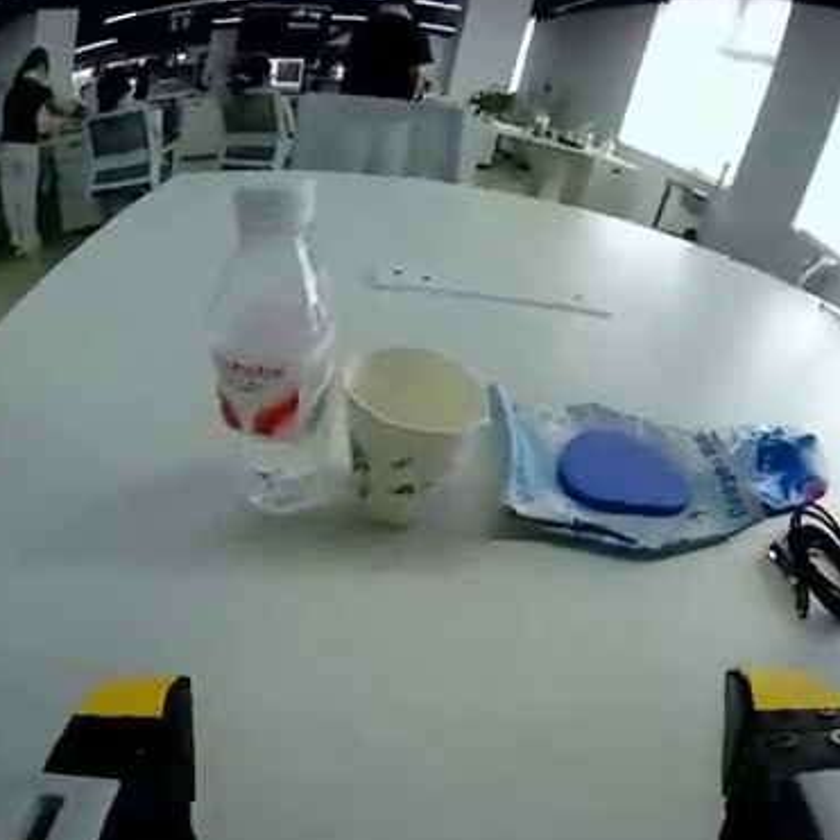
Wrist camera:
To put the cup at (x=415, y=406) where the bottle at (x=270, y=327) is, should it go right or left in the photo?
left
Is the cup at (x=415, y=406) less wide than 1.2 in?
no
